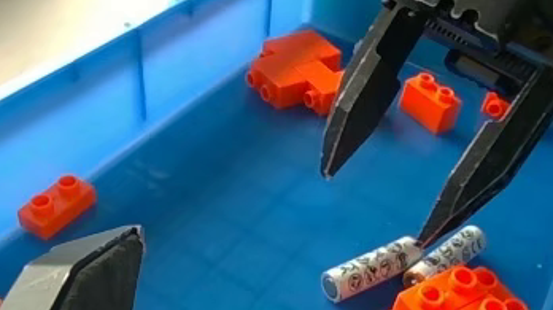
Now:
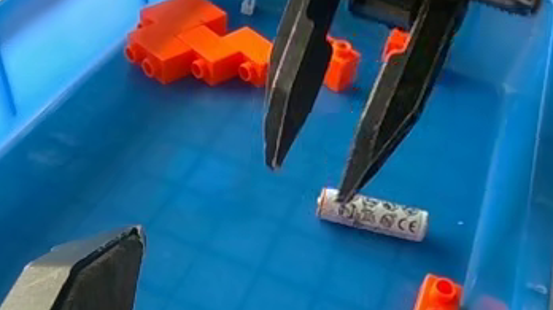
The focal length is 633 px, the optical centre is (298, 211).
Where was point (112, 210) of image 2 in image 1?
[217, 212]
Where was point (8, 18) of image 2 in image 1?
[153, 36]
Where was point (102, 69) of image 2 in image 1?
[224, 89]
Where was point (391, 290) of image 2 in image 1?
out of view
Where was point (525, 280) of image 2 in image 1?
out of view
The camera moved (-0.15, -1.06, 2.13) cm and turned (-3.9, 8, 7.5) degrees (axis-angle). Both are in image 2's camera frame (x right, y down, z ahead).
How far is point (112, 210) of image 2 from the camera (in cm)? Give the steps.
Match in image 1: (217, 212)
Lens distortion: small
Corrected for the turn = (217, 212) rotated by (3.9, -8, -7.5) degrees = (123, 185)
Shift in y = 185 − 210 = -25 px
Pixels from centre = 185 − 211 = -26 px
Depth = (focal length × move down − pixels from centre × move ahead) / shift = (633 × (-1.06) − (-26) × 2.13) / (-25) = (-670.98 − (-55.38)) / (-25) = -615.6 / (-25) = 24.6 cm
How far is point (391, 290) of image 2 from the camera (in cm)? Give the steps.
Match in image 1: out of view, so can't triangulate
Depth by eye ≈ 24.1 cm
